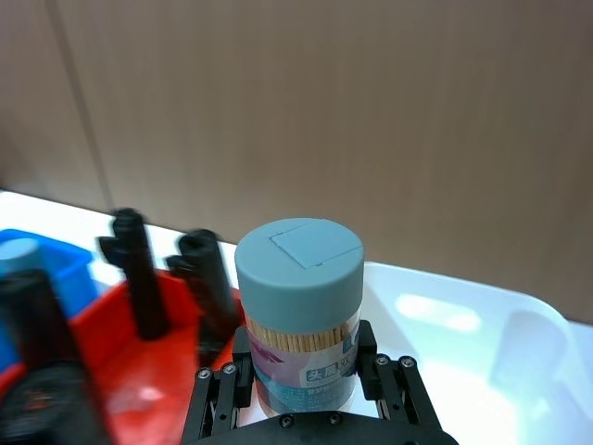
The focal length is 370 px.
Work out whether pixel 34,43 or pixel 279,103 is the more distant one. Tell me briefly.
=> I'd go with pixel 34,43.
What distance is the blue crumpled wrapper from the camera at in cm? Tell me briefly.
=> This image doesn't seem to have a blue crumpled wrapper in it.
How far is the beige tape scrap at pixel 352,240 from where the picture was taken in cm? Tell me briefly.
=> There isn't a beige tape scrap in this view.
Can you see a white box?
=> Yes
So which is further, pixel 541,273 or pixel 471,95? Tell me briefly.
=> Pixel 541,273, I'd say.
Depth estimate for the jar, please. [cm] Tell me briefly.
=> 11.4 cm or so.
